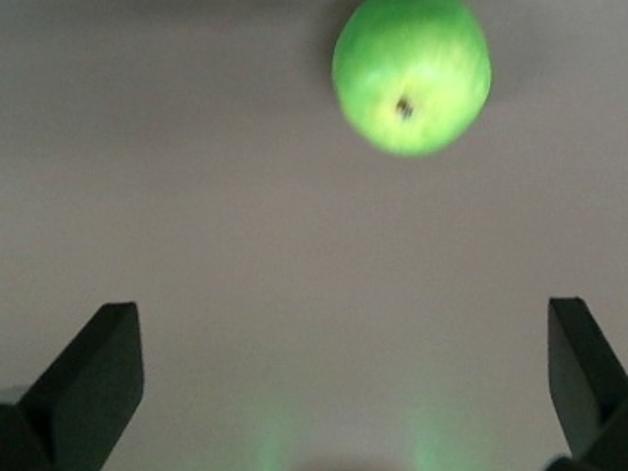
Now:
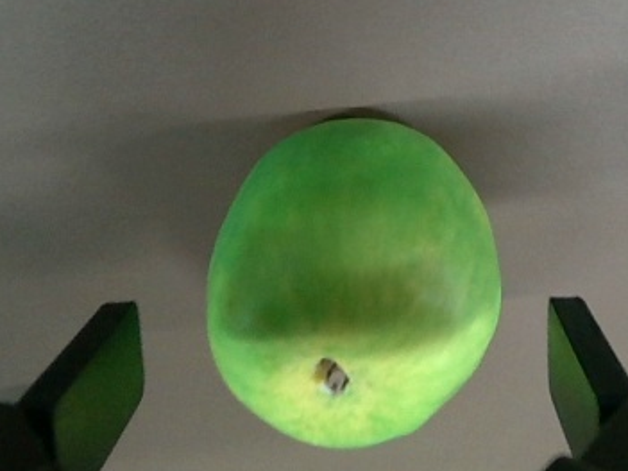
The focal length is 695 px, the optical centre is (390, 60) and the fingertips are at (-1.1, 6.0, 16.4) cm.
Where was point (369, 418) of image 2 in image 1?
[421, 133]
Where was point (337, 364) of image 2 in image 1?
[407, 101]
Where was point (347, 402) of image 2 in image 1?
[411, 123]
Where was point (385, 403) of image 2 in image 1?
[430, 124]
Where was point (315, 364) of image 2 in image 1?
[397, 100]
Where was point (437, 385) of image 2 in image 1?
[458, 116]
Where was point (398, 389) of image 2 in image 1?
[437, 117]
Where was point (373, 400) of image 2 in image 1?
[423, 122]
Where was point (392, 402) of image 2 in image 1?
[434, 124]
